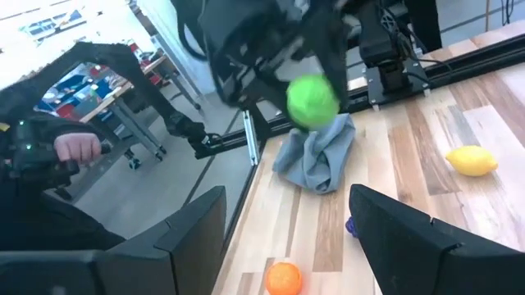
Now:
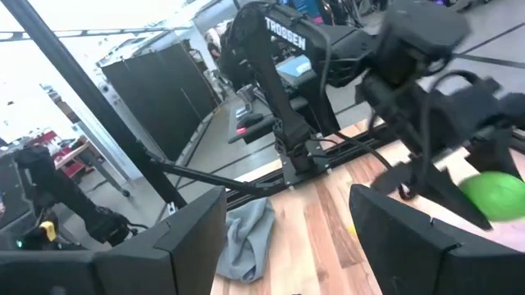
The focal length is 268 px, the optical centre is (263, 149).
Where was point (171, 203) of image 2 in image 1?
[246, 111]
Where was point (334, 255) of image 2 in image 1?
[421, 180]
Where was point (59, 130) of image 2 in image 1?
[140, 43]
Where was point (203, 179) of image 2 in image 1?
hidden
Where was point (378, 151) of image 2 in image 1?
[499, 72]
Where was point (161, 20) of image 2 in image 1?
out of view
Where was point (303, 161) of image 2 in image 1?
[395, 78]
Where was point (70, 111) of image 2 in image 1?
[149, 23]
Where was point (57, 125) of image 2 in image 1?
[138, 38]
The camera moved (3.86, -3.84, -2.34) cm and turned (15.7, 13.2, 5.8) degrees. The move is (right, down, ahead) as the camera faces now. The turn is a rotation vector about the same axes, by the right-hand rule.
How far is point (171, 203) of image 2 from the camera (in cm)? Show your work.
Match in image 1: (246, 111)
Lens distortion: small
Corrected for the turn = (246, 111) rotated by (-15.7, -13.2, -5.8) degrees = (181, 190)
Parallax in y = 190 - 203 = -13 px
Pixels from centre = 190 - 149 = 41 px
Depth = (focal length * move down - pixels from centre * move ahead) / parallax = (268 * (-3.84) - 41 * (-2.34)) / (-13) = (-1029.12 - (-95.94)) / (-13) = -933.18 / (-13) = 71.8 cm
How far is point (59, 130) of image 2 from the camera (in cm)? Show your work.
Match in image 1: (140, 43)
Lens distortion: small
Corrected for the turn = (140, 43) rotated by (-15.7, -13.2, -5.8) degrees = (59, 129)
Parallax in y = 129 - 130 = -1 px, too small to triangulate
Estimated depth: about 406.3 cm
